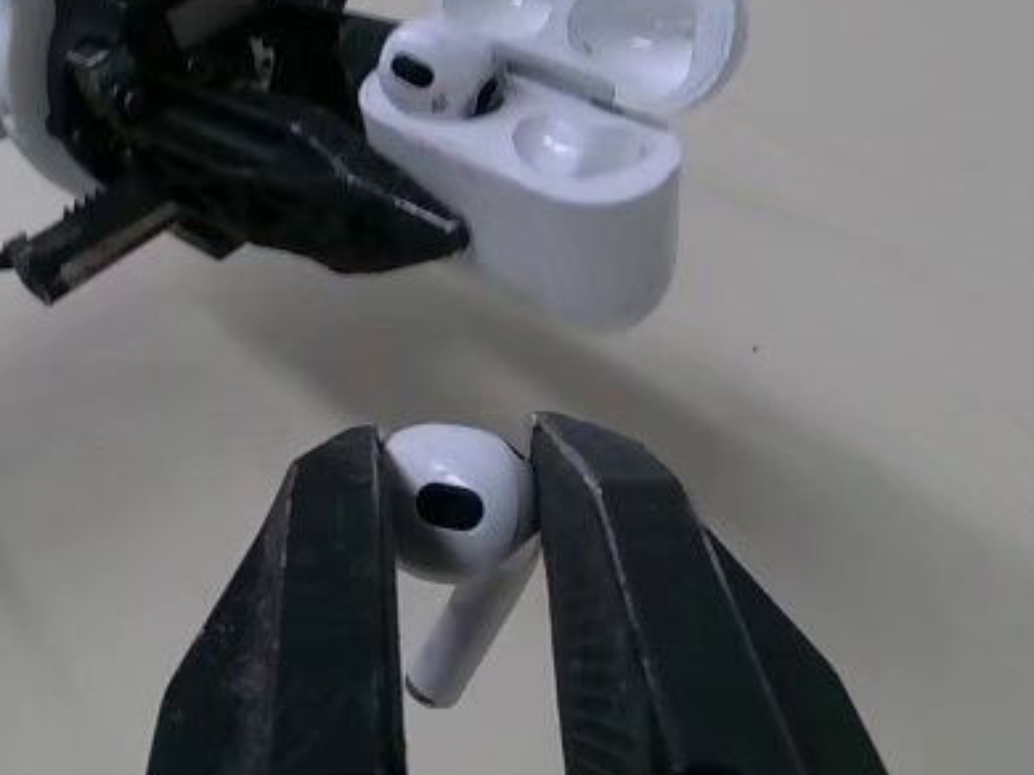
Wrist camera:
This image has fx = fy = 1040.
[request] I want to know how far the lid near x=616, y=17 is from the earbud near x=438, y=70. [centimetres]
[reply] 2.9 cm
